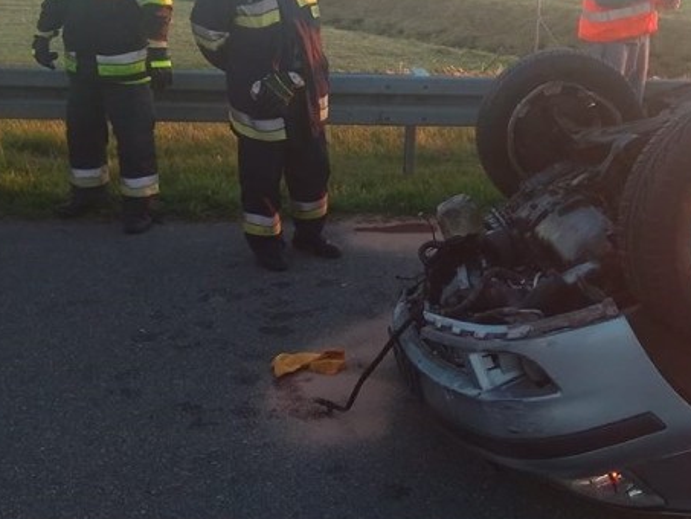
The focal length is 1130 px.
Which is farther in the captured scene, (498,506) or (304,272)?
(304,272)

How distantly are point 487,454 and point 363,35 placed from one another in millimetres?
19079

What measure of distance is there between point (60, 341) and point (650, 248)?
8.73 feet

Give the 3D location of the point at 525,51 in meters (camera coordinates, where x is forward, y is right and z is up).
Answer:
(19.72, 3.19, 3.70)

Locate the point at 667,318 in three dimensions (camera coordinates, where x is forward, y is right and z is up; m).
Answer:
(2.85, 0.82, -0.15)

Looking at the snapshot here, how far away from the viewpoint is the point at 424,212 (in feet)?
21.1

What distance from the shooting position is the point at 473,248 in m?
3.88

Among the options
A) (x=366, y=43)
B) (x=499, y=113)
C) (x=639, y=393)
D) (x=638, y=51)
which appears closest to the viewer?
(x=639, y=393)

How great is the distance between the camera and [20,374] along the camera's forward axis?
4.30 metres

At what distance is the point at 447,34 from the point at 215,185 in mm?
16761

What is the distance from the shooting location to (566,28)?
2109cm

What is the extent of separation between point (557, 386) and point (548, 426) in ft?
0.36

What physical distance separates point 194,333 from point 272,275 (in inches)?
32.3

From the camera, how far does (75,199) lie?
633 centimetres

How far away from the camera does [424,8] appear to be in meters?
25.5

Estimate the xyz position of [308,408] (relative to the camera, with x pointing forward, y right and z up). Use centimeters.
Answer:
(402, -13, -52)

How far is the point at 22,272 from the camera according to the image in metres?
5.44

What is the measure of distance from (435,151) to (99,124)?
2520 mm

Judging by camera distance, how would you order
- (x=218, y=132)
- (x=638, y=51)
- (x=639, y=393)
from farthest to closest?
(x=218, y=132) > (x=638, y=51) > (x=639, y=393)

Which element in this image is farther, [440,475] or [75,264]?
[75,264]

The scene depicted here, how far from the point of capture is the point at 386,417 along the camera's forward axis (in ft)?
13.0

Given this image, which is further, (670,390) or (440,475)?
(440,475)

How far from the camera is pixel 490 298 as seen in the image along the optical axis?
341 centimetres
